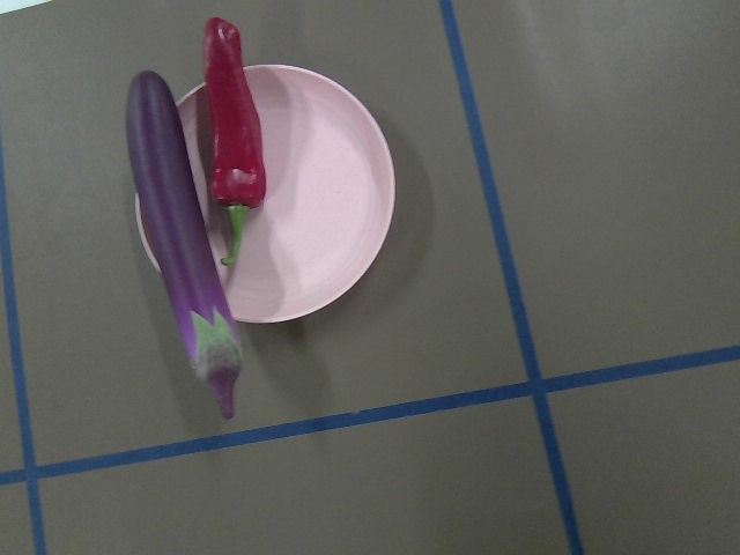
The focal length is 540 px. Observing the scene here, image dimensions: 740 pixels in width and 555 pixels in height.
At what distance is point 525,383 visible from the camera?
1.284 ft

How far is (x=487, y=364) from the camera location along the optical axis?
39.6cm

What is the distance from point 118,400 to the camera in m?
0.43

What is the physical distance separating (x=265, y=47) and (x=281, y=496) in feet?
1.18

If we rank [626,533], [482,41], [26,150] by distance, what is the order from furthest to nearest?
1. [26,150]
2. [482,41]
3. [626,533]

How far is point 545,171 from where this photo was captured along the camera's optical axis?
16.05 inches

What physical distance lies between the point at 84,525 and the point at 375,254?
12.25 inches

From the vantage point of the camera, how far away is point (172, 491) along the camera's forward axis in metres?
0.41

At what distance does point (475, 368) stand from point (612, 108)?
223 millimetres

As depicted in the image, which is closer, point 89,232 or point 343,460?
point 343,460

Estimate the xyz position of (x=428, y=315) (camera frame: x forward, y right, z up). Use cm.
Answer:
(40.6, 4.4, -2.7)

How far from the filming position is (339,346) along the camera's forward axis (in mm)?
411

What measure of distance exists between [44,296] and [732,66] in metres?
0.57

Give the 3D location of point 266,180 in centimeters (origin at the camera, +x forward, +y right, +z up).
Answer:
(41.7, -8.0, 7.7)

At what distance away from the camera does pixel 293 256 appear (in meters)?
0.42

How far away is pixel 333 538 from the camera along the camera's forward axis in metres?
0.40

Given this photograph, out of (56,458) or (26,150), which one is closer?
(56,458)

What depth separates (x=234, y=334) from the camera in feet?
1.19

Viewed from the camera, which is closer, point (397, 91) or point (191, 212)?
point (191, 212)

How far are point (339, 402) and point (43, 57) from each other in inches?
15.70

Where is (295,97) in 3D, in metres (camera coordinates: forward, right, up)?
(0.426, -0.059, 0.145)

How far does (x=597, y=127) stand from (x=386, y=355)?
23.5cm

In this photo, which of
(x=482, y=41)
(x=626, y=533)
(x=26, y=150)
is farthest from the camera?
(x=26, y=150)
